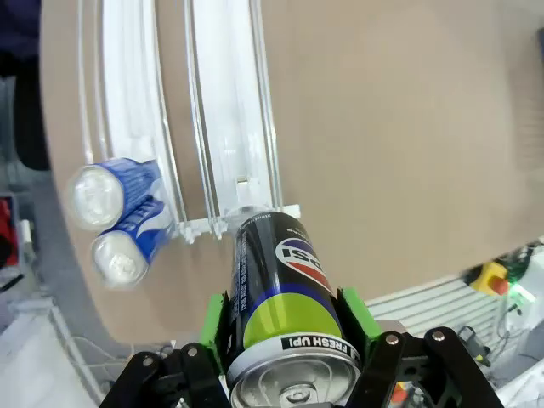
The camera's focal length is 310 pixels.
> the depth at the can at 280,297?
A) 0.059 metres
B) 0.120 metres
B)
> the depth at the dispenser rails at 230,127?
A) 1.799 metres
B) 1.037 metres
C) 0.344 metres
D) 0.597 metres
C)
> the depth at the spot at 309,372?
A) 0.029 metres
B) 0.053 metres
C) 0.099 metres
C)
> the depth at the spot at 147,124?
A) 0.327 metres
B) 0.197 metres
A)
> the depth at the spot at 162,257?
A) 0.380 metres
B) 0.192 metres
A)
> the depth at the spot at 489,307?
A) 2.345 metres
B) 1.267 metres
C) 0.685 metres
C)
